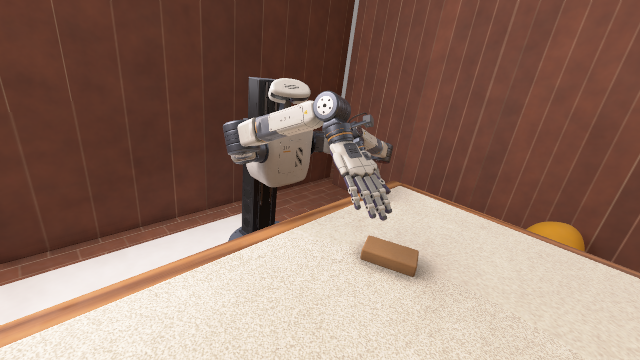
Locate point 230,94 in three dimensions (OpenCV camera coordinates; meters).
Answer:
(-0.686, -0.656, 2.115)

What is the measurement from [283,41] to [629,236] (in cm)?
266.7

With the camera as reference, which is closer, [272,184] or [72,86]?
[272,184]

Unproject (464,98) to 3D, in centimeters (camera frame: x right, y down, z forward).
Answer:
(108.7, -61.3, 207.6)

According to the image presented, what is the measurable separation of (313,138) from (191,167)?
1.183 metres

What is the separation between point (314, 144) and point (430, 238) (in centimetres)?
72.9

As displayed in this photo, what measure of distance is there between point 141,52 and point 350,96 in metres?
1.787

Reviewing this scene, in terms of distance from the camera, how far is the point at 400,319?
0.559 meters

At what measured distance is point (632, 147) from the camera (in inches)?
60.66

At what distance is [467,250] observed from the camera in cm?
83.2

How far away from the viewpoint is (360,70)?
8.692 ft

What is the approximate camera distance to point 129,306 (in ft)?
1.678

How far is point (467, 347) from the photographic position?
0.517 metres

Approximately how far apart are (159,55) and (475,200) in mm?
2434

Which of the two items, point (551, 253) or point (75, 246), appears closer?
point (551, 253)

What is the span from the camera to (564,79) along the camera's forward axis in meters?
1.680

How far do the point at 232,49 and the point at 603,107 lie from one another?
237.1cm

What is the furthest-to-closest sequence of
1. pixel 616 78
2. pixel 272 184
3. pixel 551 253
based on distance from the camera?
1. pixel 616 78
2. pixel 272 184
3. pixel 551 253

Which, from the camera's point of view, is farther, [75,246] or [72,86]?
[75,246]

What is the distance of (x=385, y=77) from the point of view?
2485 millimetres

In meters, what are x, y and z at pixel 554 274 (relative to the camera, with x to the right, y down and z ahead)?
(0.655, 0.264, 0.770)

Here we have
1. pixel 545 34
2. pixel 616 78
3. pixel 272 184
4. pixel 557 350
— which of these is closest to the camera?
pixel 557 350

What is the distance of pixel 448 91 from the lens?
214.4cm
